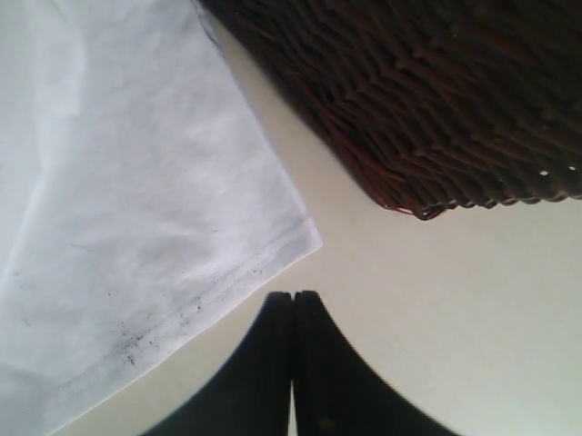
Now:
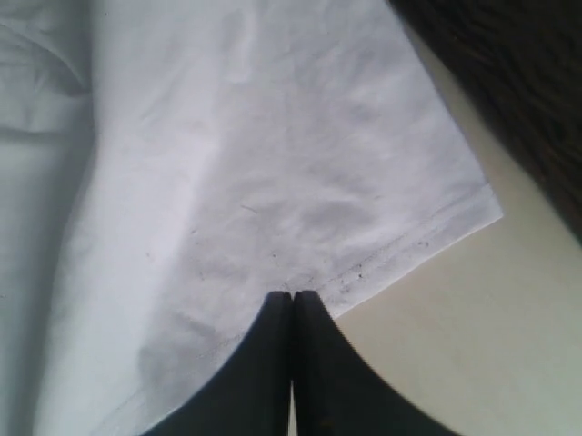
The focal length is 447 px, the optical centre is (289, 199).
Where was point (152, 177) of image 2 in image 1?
out of view
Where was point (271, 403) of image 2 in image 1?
on the gripper
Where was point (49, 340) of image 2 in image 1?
out of view
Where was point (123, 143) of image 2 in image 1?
out of view
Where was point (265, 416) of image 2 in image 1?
on the gripper
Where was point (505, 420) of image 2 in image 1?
hidden
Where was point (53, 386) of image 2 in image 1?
out of view
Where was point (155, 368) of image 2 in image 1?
out of view
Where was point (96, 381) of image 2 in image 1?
out of view
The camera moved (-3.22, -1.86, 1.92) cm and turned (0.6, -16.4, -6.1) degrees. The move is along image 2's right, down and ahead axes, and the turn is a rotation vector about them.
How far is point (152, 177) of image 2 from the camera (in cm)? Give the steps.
Match in image 1: out of view, so can't triangulate
Estimated depth ≈ 27.2 cm
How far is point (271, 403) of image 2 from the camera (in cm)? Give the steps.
Match in image 1: it moves with the camera, so can't triangulate
Estimated depth ≈ 6.8 cm
